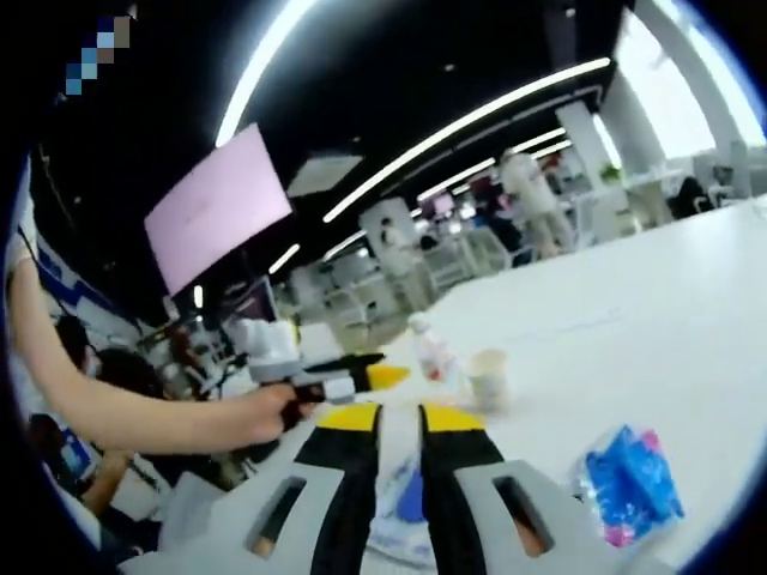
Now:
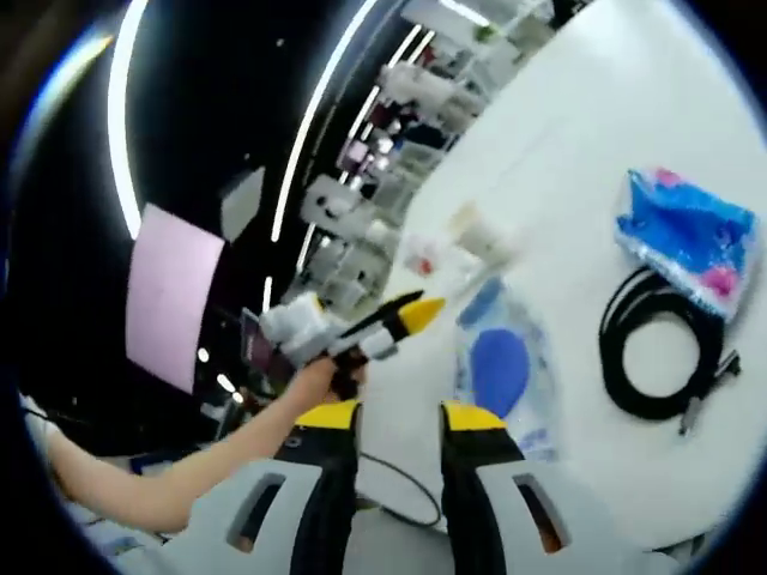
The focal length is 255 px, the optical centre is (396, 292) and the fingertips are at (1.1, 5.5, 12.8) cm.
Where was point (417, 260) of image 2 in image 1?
[431, 366]
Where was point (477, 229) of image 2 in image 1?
[492, 378]
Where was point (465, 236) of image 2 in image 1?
[479, 378]
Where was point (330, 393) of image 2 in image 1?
[278, 417]
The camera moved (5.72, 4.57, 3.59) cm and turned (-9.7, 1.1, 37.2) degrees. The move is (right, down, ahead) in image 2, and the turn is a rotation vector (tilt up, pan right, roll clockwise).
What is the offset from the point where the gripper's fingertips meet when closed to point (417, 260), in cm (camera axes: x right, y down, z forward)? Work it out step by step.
In image 1: (431, 366)
Lens distortion: too large to triangulate
Depth ≈ 37.3 cm
Right of the camera = (x - centre x) * depth / focal length = (417 - 396) * 37.3 / 255 = 3.1 cm
Down from the camera = (y - centre y) * depth / focal length = (260 - 292) * 37.3 / 255 = -4.7 cm
From the fingertips = (right, down, depth) - fingertips = (3.1, -4.7, 37.3) - (1.1, 5.5, 12.8) = (2.0, -10.2, 24.5) cm
Between the fingers? no
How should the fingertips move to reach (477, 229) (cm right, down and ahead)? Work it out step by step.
In image 1: (492, 378)
Lens distortion: too large to triangulate
Depth ≈ 30.4 cm
Right of the camera ≈ 10.3 cm
Down from the camera ≈ -8.0 cm
From the fingertips = (right, down, depth) - fingertips = (10.3, -8.0, 30.4) - (1.1, 5.5, 12.8) = (9.2, -13.5, 17.6) cm
Between the fingers? no
